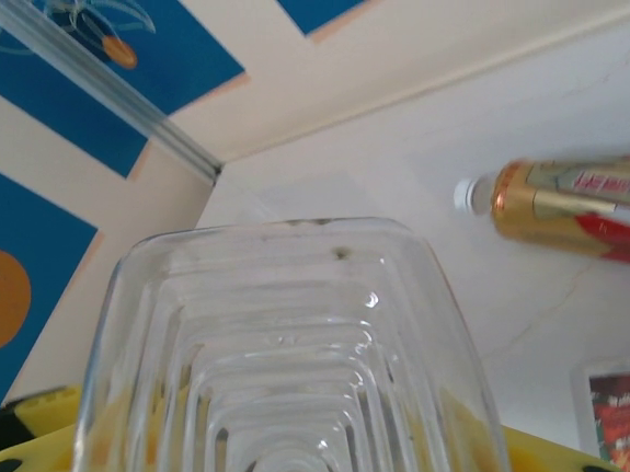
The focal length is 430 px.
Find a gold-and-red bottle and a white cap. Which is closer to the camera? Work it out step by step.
Gold-and-red bottle: pixel (568, 205), depth ≈ 28.1 cm
White cap: pixel (473, 192), depth ≈ 35.9 cm
Comparison: 28.1 < 35.9
Closer: gold-and-red bottle
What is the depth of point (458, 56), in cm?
50.6
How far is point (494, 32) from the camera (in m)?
0.466
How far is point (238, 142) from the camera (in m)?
0.816
